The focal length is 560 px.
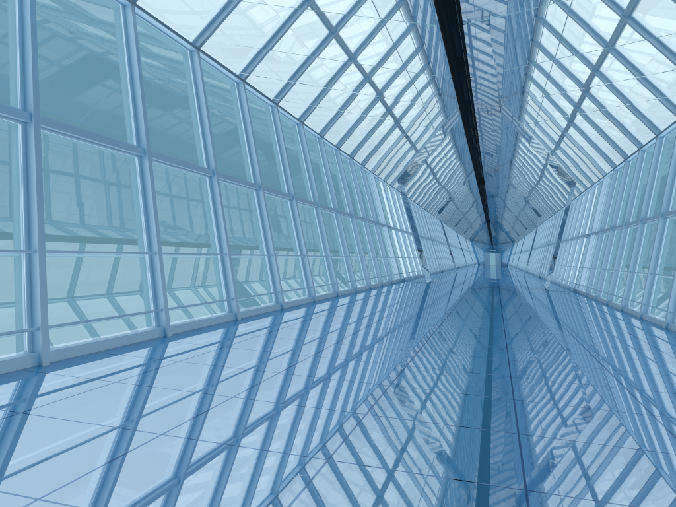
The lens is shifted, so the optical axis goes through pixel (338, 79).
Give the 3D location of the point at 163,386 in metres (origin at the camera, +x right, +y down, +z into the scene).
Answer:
(-1.36, 2.39, 4.35)

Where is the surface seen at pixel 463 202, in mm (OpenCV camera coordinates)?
(6362, 6222, 28274)

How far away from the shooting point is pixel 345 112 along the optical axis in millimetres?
12687

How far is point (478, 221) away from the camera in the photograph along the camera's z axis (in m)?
40.9

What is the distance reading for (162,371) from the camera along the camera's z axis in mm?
4837

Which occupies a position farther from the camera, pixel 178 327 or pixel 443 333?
pixel 443 333

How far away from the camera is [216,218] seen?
359 inches

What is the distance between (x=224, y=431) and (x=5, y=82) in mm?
54762

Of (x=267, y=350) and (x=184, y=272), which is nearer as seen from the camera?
(x=267, y=350)

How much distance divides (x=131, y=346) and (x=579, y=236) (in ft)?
67.7

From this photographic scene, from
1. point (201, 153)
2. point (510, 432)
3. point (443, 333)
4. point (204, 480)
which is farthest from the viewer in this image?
point (201, 153)

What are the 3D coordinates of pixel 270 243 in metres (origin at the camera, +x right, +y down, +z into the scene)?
(-1.29, 3.18, 10.80)

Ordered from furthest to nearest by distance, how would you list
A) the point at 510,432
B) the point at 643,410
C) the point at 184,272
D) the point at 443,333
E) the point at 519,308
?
the point at 184,272 > the point at 519,308 > the point at 443,333 > the point at 643,410 > the point at 510,432

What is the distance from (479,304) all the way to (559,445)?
437 inches

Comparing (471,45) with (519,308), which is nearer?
(471,45)

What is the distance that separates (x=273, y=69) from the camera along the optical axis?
10.3 metres

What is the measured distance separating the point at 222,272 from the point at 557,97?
6361 mm

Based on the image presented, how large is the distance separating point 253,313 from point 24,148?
508 centimetres

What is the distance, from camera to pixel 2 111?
5.34 m

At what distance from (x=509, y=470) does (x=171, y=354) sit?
12.4 feet

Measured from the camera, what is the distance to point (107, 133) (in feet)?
147

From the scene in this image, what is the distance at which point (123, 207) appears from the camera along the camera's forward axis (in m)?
40.8

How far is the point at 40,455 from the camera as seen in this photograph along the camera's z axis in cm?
286
